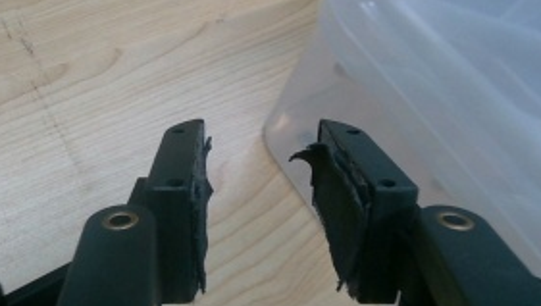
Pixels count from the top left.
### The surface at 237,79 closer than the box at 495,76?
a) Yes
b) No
b) No

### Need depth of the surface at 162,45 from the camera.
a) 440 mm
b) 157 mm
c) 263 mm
c) 263 mm

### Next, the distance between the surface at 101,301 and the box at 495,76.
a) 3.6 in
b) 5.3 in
b) 5.3 in

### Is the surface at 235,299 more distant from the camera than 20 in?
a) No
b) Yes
a) No

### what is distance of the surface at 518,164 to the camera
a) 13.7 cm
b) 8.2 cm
a) 13.7 cm

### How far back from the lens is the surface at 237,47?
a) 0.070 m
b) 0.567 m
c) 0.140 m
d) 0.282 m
d) 0.282 m

